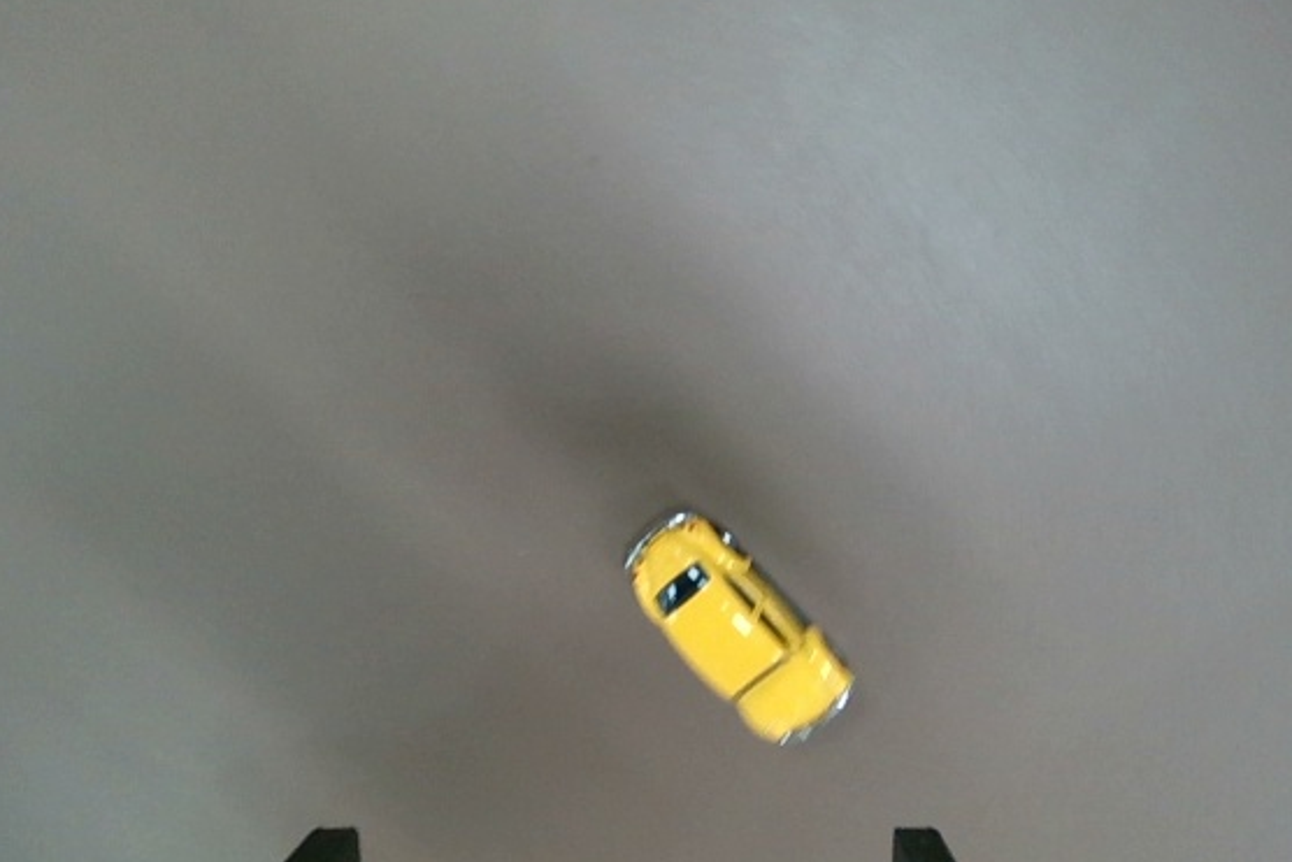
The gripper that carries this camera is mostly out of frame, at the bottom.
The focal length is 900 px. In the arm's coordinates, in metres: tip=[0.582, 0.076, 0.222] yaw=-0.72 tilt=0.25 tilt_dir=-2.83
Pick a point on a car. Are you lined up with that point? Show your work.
Car: pixel (742, 626)
Spot straight below the gripper: (731, 488)
Error right in the image ≈ 0.007 m
Error up in the image ≈ -0.049 m
Image right, in the arm's axes = (cos(yaw), sin(yaw)) = (cos(-0.72), sin(-0.72)) = (0.752, -0.659)
Image up, in the arm's axes = (-sin(yaw), cos(yaw)) = (0.659, 0.752)
Move = error right × image right + error up × image up = 0.007 × (0.752, -0.659) + (-0.049) × (0.659, 0.752) = (-0.027, -0.041) m
Goal = tip + move = (0.582, 0.076) + (-0.027, -0.041) = (0.555, 0.035) m
Distance to move = √((-0.027)² + (-0.041)²) = 0.049 m
Lined up (within 0.02 m)? 0.049 ≥ 0.02, so no
